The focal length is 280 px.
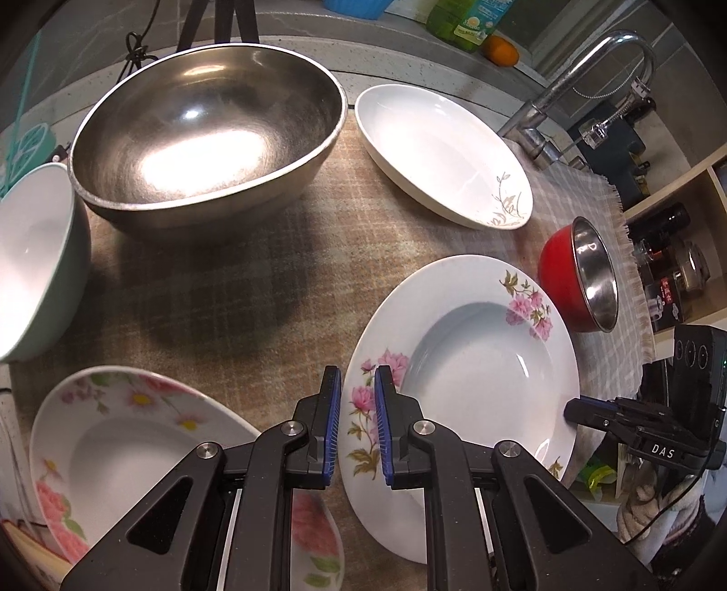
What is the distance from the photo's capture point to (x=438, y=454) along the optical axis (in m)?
0.07

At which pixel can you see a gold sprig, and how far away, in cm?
(507, 208), 22.0 cm

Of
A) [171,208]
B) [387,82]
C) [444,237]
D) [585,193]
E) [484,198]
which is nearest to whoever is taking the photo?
[171,208]

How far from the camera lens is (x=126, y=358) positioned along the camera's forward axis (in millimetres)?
110

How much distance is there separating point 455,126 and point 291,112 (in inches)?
7.51

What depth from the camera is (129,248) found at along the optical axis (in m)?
0.12

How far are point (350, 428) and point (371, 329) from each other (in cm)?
4.7

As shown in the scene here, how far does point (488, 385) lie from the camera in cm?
16.4

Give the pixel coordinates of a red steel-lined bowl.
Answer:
(586, 282)

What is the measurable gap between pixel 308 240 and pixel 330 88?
0.09 metres

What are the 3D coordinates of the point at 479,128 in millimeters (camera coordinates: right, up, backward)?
(130, 186, -239)

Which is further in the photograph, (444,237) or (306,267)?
(444,237)

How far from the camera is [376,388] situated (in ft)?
0.36

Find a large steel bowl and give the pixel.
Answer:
[204, 136]

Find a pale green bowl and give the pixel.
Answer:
(32,259)

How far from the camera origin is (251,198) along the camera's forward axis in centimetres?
9.0

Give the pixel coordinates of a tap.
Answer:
[567,82]

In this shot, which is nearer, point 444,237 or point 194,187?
point 194,187

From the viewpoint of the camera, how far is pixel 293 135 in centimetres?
13.6

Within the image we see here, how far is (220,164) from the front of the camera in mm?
131

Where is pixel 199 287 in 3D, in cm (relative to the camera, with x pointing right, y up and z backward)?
(-8.7, 0.8, -13.4)

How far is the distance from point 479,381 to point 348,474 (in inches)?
4.03
